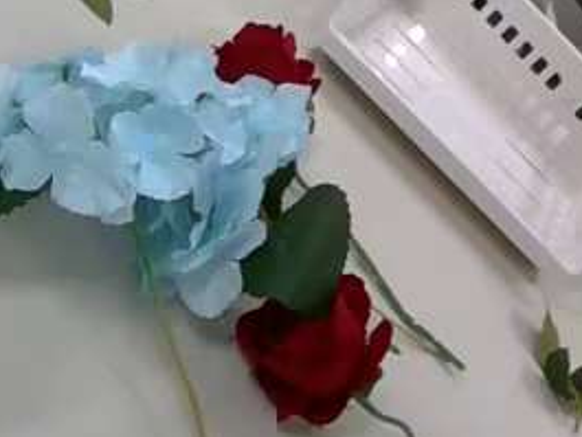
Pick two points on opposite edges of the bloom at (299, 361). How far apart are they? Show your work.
Real size ≈ 7.3 cm
Edges: (259, 383), (367, 325)
Apparent size = sqrt((367 - 259)^2 + (383 - 325)^2) = 123 px
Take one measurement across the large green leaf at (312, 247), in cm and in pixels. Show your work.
Real size ≈ 4.7 cm
Edges: (270, 231), (343, 260)
Apparent size = sqrt((343 - 270)^2 + (260 - 231)^2) = 79 px
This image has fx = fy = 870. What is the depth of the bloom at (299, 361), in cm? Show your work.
Depth = focal length * real size / apparent size = 870 * 7.3 / 123 = 51.6 cm
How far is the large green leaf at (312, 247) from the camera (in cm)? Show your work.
Depth = focal length * real size / apparent size = 870 * 4.7 / 79 = 51.8 cm
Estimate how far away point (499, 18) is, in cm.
100.1
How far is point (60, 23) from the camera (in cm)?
59.8
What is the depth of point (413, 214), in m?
0.751
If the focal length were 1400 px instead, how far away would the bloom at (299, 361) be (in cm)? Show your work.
Depth = focal length * real size / apparent size = 1400 * 7.3 / 123 = 83.1 cm
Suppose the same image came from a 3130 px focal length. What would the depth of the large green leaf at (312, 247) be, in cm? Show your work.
Depth = focal length * real size / apparent size = 3130 * 4.7 / 79 = 186.2 cm
